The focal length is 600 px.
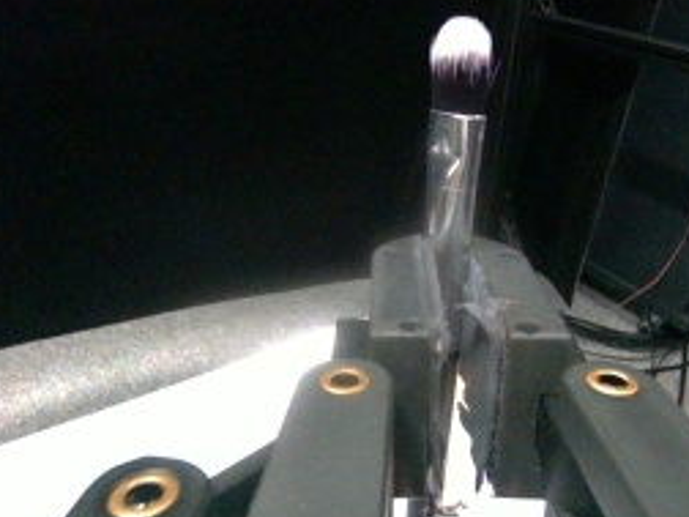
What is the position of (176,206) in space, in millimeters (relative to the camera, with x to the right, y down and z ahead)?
(-356, -111, 1295)

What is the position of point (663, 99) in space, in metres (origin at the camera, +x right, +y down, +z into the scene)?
(0.755, -0.376, 1.356)

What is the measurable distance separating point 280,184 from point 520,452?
4.324 ft

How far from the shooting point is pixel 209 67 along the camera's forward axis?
1185 millimetres

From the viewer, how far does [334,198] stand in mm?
1450

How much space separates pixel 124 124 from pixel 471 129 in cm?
119.7

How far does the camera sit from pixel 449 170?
0.277 feet

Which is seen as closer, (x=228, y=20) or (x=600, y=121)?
(x=228, y=20)

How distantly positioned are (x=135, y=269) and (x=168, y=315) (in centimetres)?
19.6

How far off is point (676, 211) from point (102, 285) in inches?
53.18

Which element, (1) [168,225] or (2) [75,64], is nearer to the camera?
(2) [75,64]

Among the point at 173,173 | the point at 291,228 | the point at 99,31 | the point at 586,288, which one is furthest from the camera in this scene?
the point at 586,288

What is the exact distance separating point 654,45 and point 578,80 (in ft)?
1.243

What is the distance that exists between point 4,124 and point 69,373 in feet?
1.768

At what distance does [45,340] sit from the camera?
140.3 cm

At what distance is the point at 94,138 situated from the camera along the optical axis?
1160 mm

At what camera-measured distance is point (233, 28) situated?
1.169 m

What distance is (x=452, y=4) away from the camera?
1.334m

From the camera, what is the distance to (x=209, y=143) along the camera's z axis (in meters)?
1.259

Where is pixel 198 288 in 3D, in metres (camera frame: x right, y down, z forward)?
(-0.339, 0.070, 1.416)

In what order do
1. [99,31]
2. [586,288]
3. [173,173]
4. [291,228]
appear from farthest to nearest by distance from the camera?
1. [586,288]
2. [291,228]
3. [173,173]
4. [99,31]

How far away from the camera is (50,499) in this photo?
40.0 cm

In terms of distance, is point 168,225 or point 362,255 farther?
point 362,255
